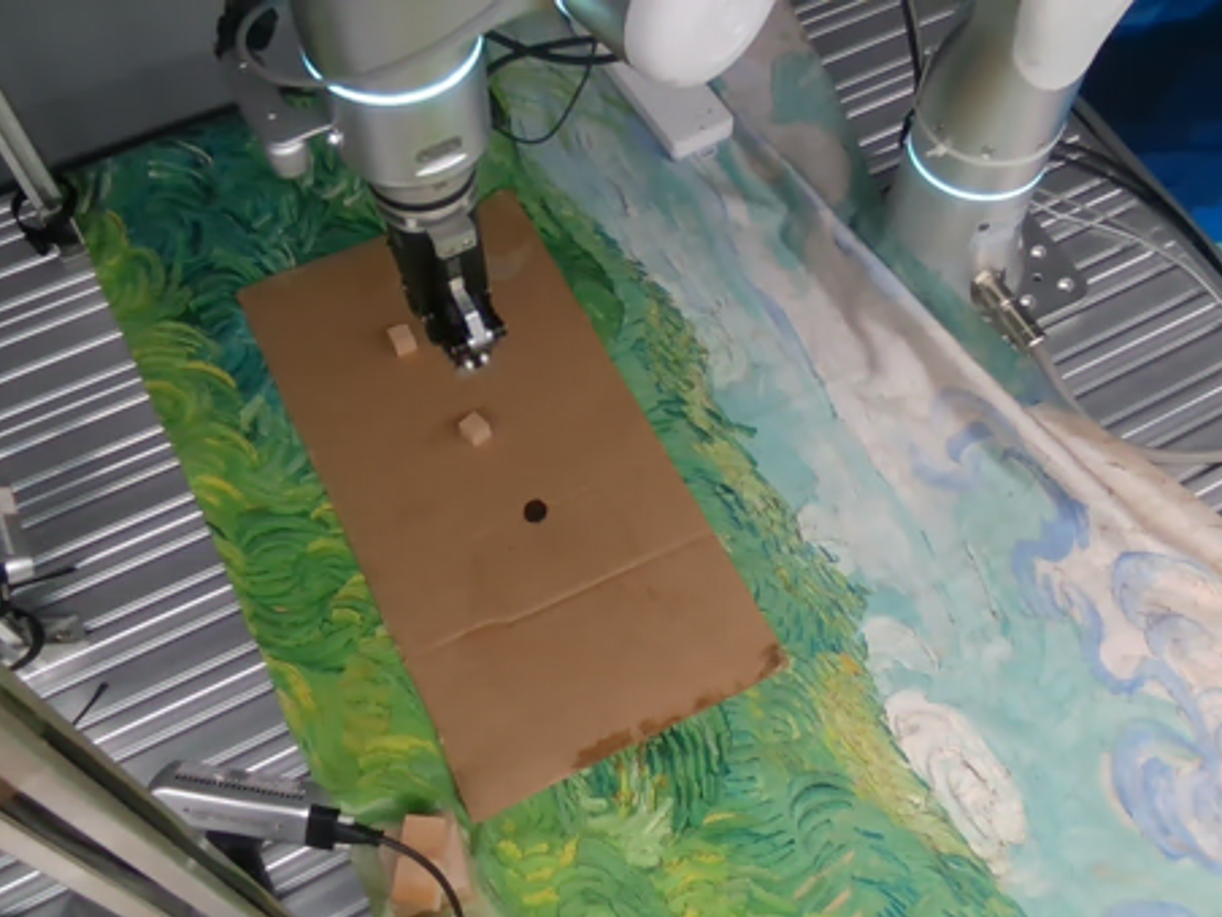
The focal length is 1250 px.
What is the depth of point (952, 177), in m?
1.074
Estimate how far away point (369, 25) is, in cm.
63.5
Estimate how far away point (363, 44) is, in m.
0.645
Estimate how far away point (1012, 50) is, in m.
0.939
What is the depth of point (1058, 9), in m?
0.886
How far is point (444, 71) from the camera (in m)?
0.681
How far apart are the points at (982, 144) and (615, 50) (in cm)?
48.2
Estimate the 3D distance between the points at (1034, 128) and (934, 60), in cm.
10.0
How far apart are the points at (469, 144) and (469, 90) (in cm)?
3.5
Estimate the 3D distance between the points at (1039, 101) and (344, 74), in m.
0.575
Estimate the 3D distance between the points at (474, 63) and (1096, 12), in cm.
48.0
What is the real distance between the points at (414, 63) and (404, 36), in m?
0.020
